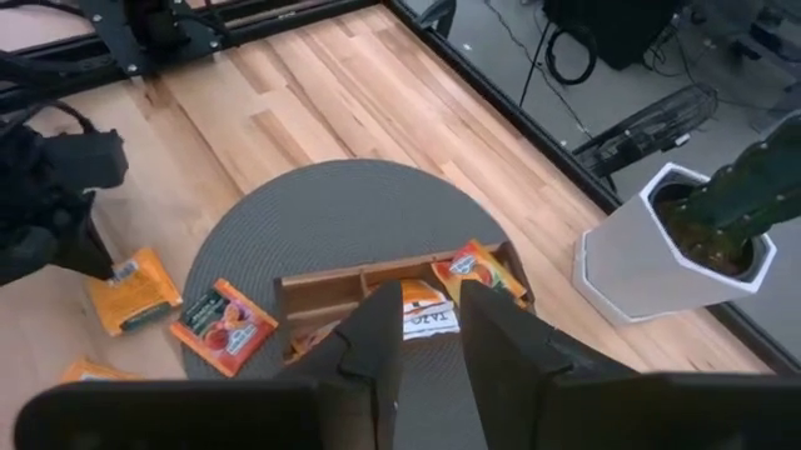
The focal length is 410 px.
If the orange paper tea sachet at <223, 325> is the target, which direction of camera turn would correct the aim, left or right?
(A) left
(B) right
(A) left

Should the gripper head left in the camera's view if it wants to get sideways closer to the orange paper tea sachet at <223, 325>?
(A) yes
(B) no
(A) yes

